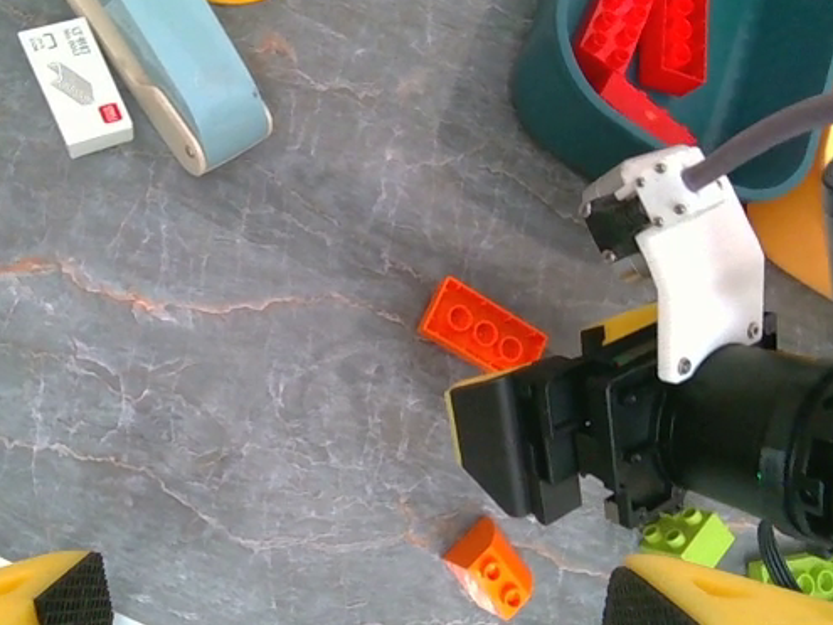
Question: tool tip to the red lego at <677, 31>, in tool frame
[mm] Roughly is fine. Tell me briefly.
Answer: Approximately 187 millimeters right, 67 millimeters up and 360 millimeters forward.

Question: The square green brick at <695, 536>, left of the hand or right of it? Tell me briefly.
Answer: I'd say right.

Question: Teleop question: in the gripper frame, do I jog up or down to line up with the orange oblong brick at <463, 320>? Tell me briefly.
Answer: Move down.

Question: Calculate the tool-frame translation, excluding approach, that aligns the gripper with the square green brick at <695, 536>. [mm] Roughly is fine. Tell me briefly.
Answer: Go 172 millimeters right and 163 millimeters down.

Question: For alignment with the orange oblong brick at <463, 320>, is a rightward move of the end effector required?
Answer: Yep

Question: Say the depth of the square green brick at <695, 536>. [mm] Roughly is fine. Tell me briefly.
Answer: Approximately 334 millimeters.

